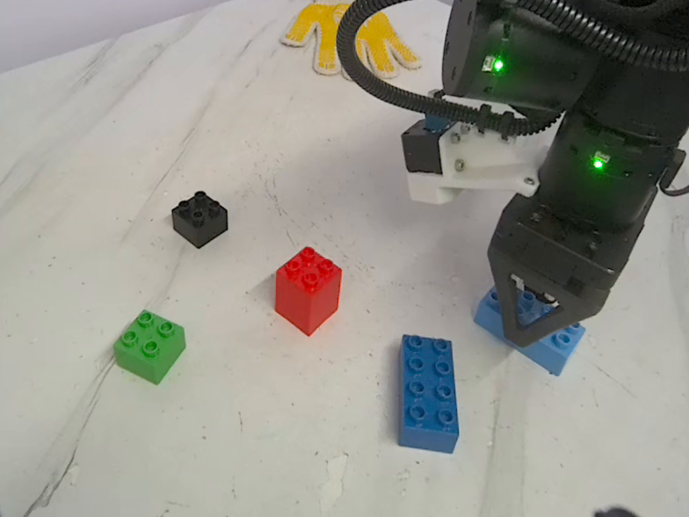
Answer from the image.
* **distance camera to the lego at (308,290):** 15 inches
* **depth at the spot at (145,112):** 23 inches
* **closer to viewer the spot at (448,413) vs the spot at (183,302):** The spot at (448,413)
